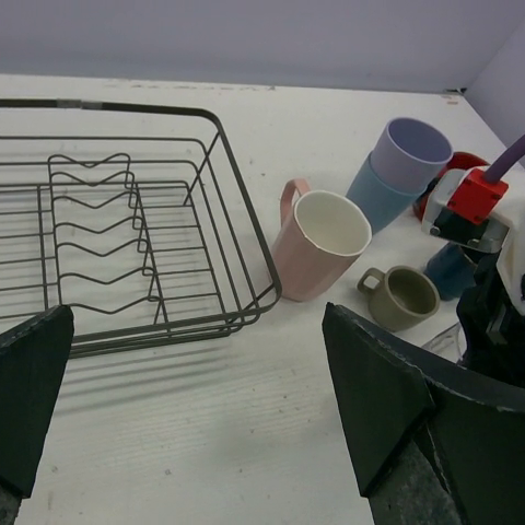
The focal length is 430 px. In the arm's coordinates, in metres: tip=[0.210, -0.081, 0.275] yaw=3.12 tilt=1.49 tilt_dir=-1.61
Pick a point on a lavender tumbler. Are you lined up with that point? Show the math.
Lavender tumbler: at (403, 164)
Where the gripper would land if lowered vertically: (136, 481)
Gap right in the image ≈ 0.240 m
Gap up in the image ≈ 0.292 m
Image right, in the arm's axes = (cos(yaw), sin(yaw)) = (cos(3.12), sin(3.12)) = (-1.000, 0.022)
Image up, in the arm's axes = (-sin(yaw), cos(yaw)) = (-0.022, -1.000)
Move = gap right × image right + gap up × image up = 0.240 × (-1.000, 0.022) + 0.292 × (-0.022, -1.000) = (-0.246, -0.287) m
Goal = tip + move = (0.210, -0.081) + (-0.246, -0.287) = (-0.036, -0.368) m
Length of the move = √((-0.246)² + (-0.287)²) = 0.378 m
Lined up (within 0.02 m)? 0.378 ≥ 0.02, so no
